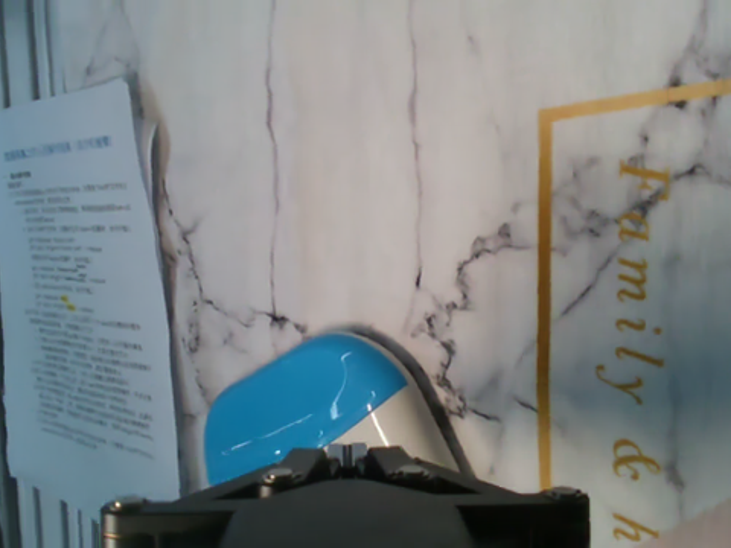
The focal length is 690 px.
Query: Let me know the depth of point (70, 446). Measure in centimeters.
Result: approx. 51.5 cm
Query: Let me know the depth of point (600, 168). Measure in centimeters.
Result: approx. 26.4 cm
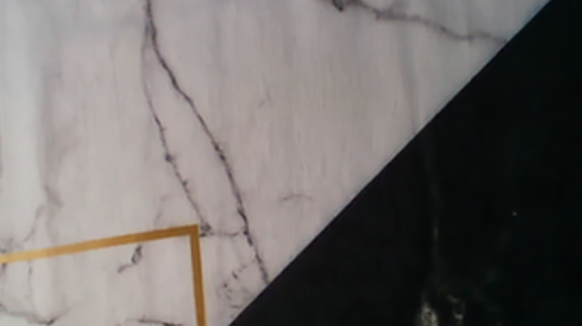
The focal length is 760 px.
Query: Let me know the depth of point (384, 70). Measure in centimeters.
Result: approx. 42.6 cm
Query: Let me know the depth of point (569, 151). Measure in centimeters.
Result: approx. 42.2 cm
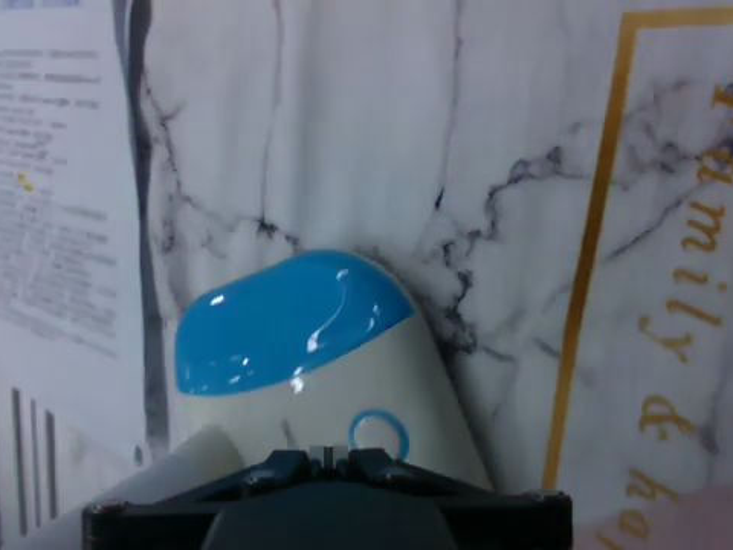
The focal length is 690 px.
Query: Let me know the depth of point (602, 495). Measure in centimeters.
Result: approx. 27.2 cm
Query: Let me know the depth of point (61, 344). Measure in centimeters.
Result: approx. 44.9 cm
